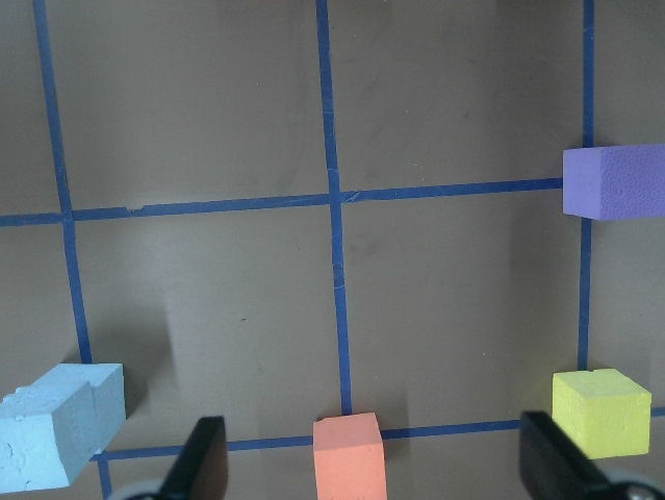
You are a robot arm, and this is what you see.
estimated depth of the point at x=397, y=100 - 432 millimetres.
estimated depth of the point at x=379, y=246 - 452 millimetres.
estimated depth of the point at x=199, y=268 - 451 millimetres.
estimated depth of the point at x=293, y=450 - 483 millimetres.
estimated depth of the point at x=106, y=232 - 444 millimetres.
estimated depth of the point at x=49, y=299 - 452 millimetres.
